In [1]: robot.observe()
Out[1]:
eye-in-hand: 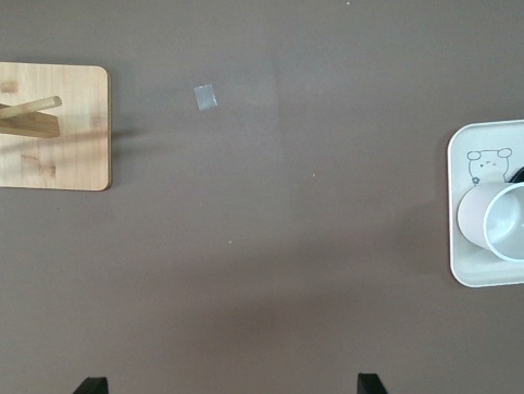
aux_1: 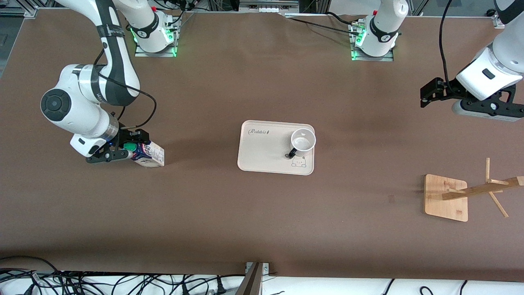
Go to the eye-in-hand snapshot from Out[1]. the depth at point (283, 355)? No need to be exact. 59 centimeters
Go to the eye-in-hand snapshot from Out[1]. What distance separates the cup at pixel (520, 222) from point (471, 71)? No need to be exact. 21 centimeters
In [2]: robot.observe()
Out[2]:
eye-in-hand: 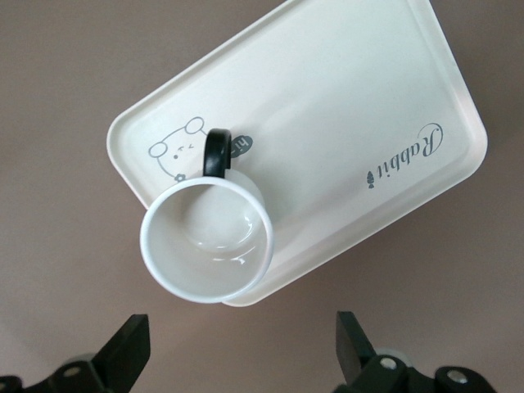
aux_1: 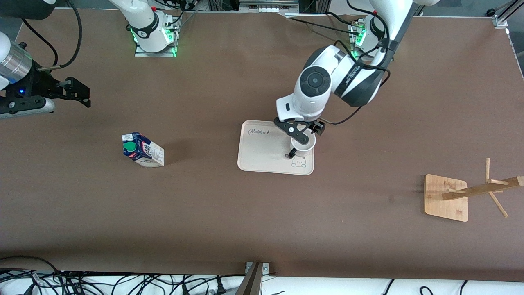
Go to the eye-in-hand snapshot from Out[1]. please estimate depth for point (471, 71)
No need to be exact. 55 centimeters
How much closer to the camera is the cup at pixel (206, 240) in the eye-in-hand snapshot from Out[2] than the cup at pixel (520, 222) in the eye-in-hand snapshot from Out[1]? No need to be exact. 25 centimeters
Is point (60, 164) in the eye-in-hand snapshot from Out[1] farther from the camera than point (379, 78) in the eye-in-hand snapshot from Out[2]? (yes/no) yes
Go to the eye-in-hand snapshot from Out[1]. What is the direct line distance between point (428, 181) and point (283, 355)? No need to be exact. 31 centimeters
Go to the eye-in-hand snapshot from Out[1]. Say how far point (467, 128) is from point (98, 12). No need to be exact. 50 centimeters
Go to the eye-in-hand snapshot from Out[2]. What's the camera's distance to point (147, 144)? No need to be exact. 29 centimeters
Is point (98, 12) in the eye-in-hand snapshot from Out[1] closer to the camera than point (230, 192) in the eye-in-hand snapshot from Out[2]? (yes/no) no
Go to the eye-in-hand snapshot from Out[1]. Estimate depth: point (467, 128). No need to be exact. 56 centimeters
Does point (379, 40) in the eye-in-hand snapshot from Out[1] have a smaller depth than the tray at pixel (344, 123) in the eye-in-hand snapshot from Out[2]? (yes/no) no
